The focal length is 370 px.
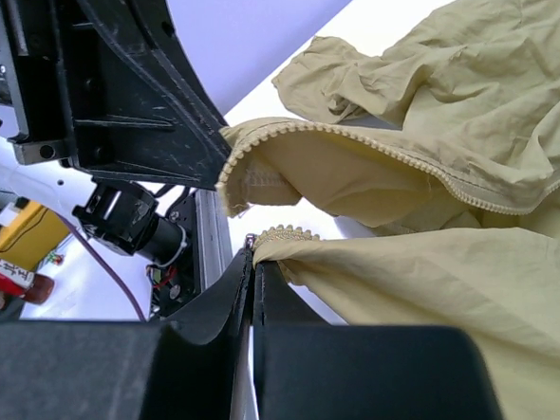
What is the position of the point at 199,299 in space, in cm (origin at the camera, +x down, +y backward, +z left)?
(2.3, -9.4, 2.0)

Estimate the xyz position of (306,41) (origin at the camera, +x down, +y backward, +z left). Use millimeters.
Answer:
(-310, -685, -48)

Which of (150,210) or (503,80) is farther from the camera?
(150,210)

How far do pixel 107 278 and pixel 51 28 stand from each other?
0.598 m

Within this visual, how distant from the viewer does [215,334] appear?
0.213 feet

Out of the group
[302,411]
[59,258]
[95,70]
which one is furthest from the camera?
[59,258]

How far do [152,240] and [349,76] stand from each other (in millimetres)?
318

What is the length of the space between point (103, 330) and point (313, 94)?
525 millimetres

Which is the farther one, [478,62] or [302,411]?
[478,62]

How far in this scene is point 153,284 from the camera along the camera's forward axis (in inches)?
20.84

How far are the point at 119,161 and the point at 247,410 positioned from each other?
14.3 cm

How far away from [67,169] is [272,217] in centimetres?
24.7

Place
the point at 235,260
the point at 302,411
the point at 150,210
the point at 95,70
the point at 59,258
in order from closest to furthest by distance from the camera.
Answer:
the point at 302,411, the point at 235,260, the point at 95,70, the point at 150,210, the point at 59,258

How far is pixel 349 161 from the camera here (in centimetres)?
16.0

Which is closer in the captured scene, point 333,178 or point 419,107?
point 333,178

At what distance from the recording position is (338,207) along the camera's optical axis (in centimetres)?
18.4

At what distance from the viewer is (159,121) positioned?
0.509 feet

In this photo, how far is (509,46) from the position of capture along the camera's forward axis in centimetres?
30.8

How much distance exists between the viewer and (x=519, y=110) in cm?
26.1

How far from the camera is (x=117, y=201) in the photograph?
1.448 ft

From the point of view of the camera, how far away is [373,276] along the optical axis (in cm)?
15.7

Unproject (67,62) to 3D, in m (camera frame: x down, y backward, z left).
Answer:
(-0.062, -0.153, 0.089)

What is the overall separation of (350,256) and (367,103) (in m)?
0.248
